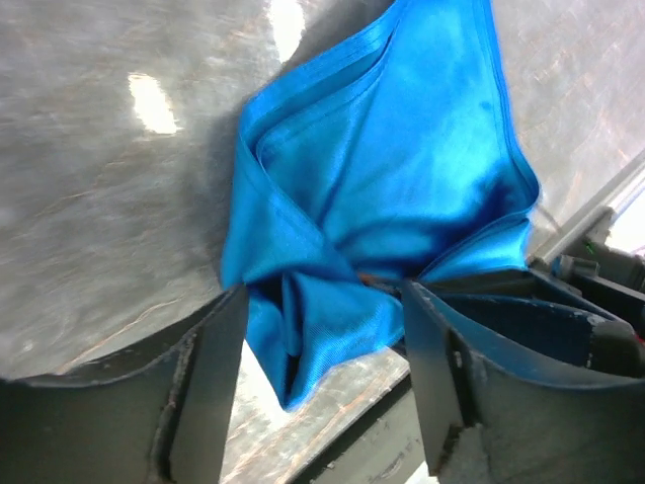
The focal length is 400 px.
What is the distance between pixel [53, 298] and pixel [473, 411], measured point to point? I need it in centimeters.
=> 13.0 cm
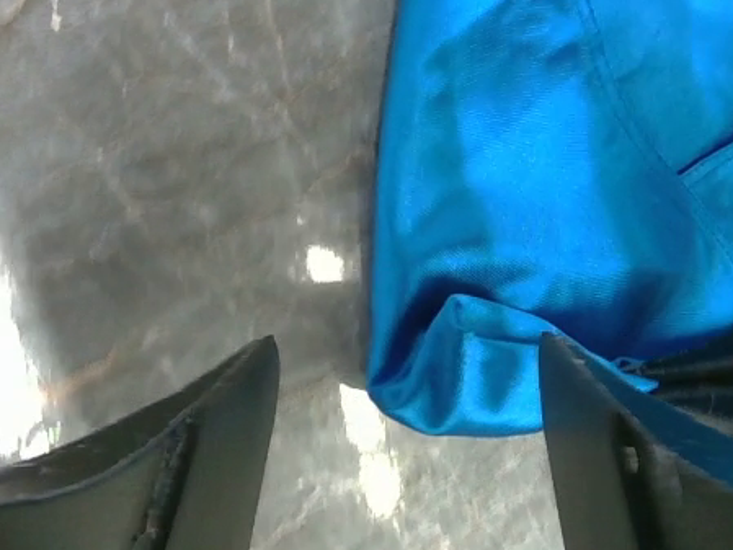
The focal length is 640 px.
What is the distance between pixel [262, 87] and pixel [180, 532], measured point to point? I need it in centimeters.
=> 11.7 cm
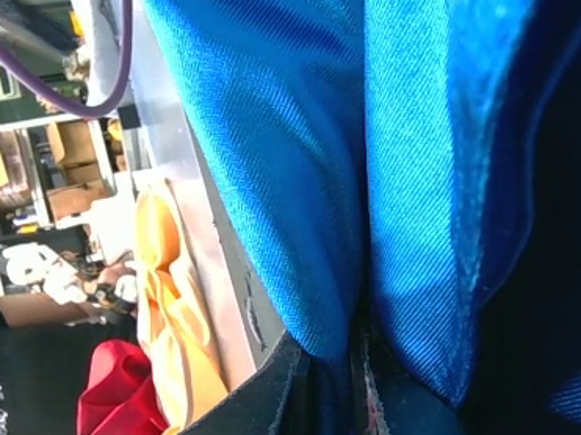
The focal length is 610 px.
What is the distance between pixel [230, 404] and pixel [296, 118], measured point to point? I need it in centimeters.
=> 4.9 cm
